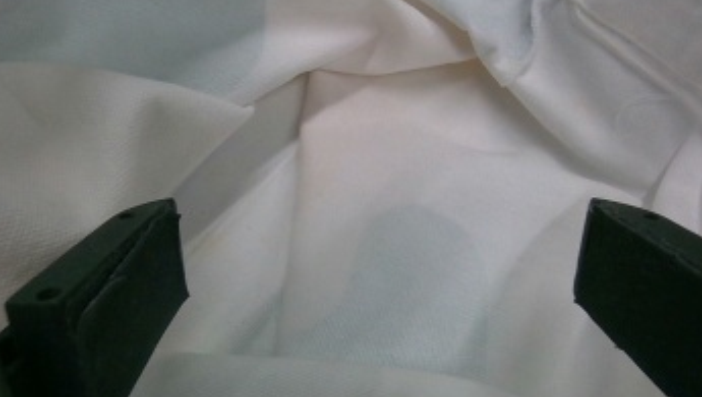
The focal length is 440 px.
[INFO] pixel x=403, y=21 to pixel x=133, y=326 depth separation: 115 mm.
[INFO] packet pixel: Packet not found.
